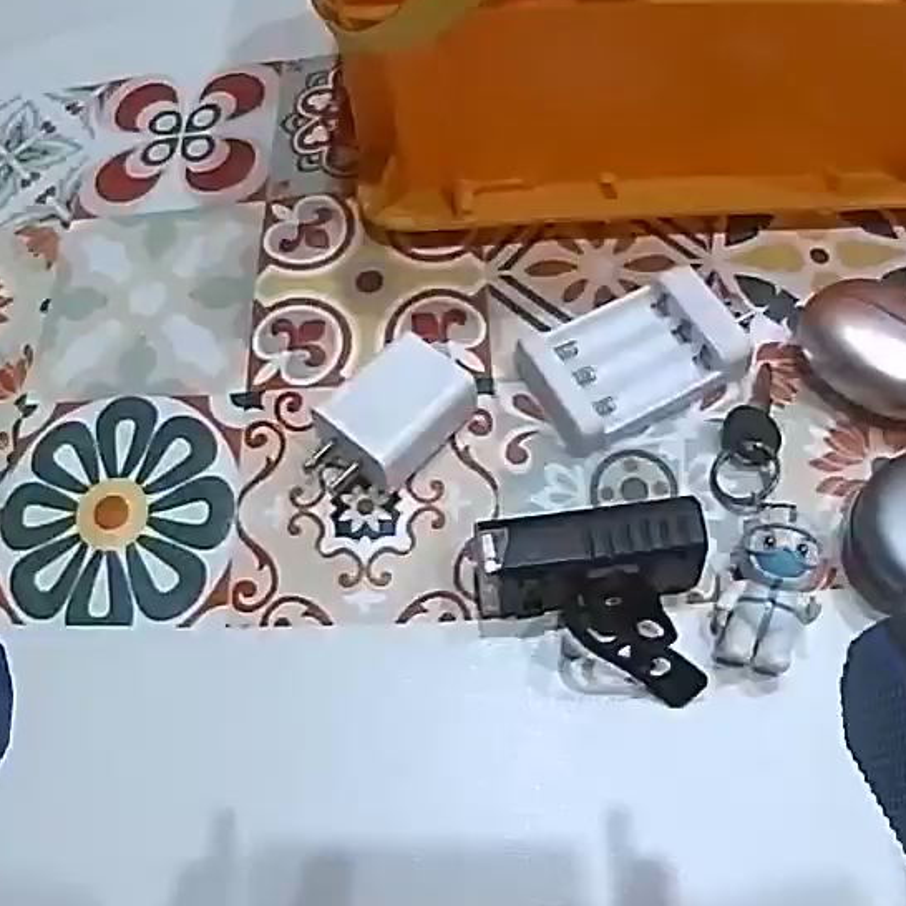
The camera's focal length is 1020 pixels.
which direction does the rose-gold oval case at (880, 349) need to be dragged to reach the empty orange crate at (706, 75), right or left? Left.
In camera-relative terms, what left/right, up/down and forward/back movement carries the white plug adapter at (394, 410) to the position of the black bike light at (593, 551)? 2.4 inches to the right / 1.6 inches down / 1.7 inches back.
Getting the white plug adapter to the white battery charger means moving it which way on screen, right or left? Right.
Is the white plug adapter over 2 inches across? Nope.
where is the black bike light at (593, 551) relative to the astronaut keychain at (767, 606) in camera left/right, up/down, forward/back terms? 2.1 inches to the left / 0.7 inches up / 0.3 inches forward.
In the image, is the empty orange crate at (706, 75) up or down from the white plug adapter? Up.
To get the white battery charger onto the empty orange crate at (706, 75), is the required image direction down or up? Up.
